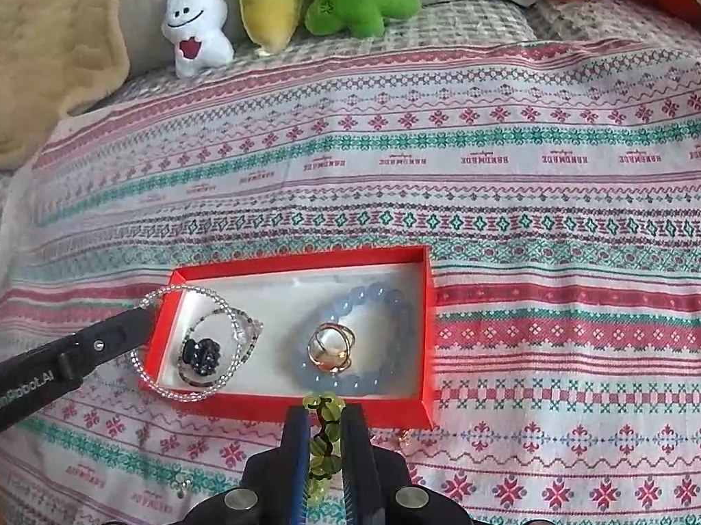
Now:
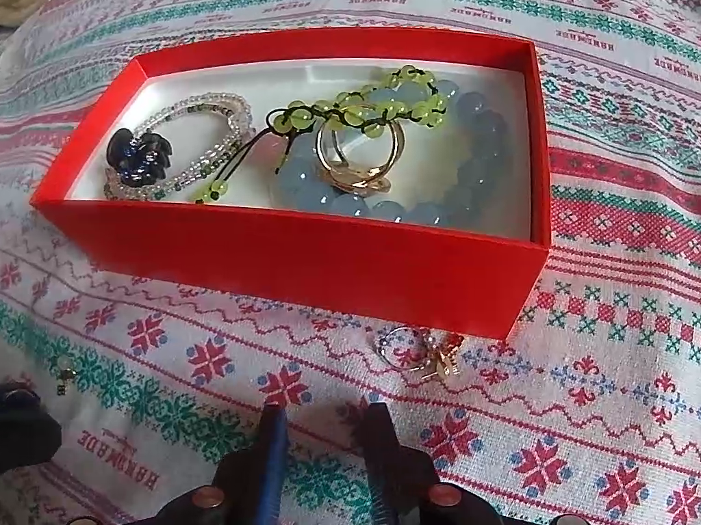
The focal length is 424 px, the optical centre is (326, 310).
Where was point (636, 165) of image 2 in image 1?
[514, 281]
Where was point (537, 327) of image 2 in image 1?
[450, 411]
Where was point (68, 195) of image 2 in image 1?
[159, 382]
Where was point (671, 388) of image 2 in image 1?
[537, 430]
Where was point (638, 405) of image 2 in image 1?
[515, 444]
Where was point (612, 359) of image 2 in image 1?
[497, 421]
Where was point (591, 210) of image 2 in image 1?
[481, 325]
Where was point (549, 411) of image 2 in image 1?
[461, 457]
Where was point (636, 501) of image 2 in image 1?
[519, 497]
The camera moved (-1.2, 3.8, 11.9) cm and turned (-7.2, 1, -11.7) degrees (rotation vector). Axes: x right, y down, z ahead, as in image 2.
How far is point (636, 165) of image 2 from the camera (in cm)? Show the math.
In image 1: (514, 281)
Lens distortion: too large to triangulate
Depth by eye ≈ 14.3 cm
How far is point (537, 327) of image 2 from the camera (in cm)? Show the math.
In image 1: (450, 411)
Lens distortion: too large to triangulate
Depth by eye ≈ 12.9 cm
